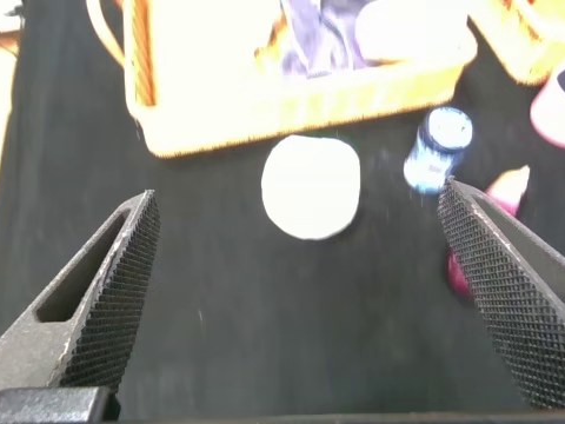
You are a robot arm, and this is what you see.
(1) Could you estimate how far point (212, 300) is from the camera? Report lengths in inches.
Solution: approx. 14.0 inches
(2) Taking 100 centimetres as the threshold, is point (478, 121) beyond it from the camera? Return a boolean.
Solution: false
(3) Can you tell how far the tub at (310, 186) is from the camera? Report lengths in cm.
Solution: approx. 40.2 centimetres
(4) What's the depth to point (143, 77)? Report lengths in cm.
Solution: approx. 45.8 centimetres
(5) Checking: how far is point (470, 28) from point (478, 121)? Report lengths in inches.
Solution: approx. 6.9 inches
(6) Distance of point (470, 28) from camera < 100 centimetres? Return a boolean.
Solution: true
